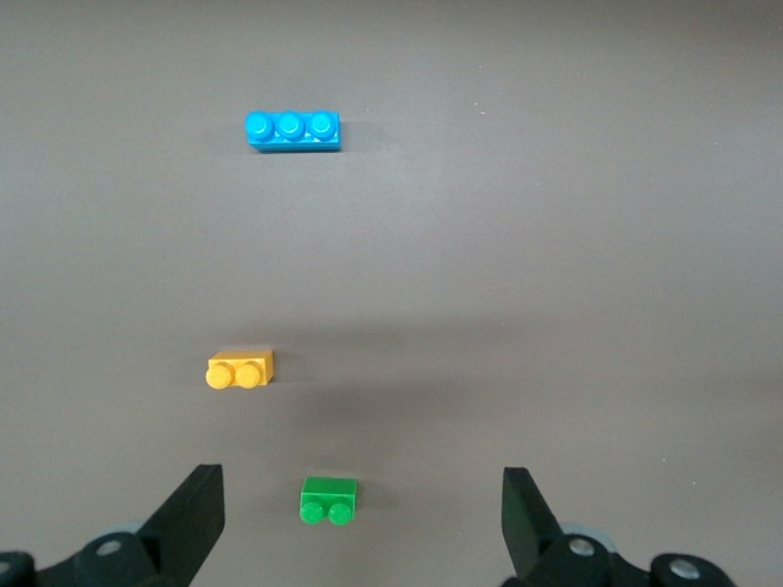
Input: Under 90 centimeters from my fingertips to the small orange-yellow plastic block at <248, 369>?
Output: yes
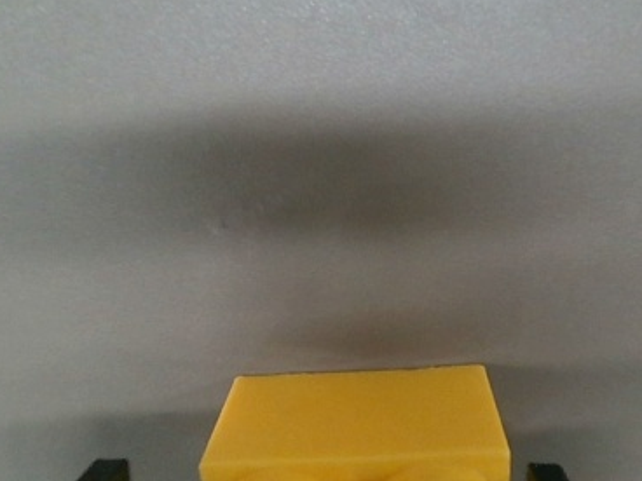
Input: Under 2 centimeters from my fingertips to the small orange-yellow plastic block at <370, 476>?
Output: no
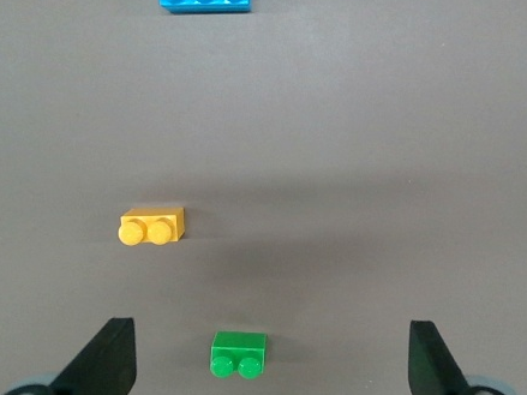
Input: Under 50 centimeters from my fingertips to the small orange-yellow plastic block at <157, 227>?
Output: yes
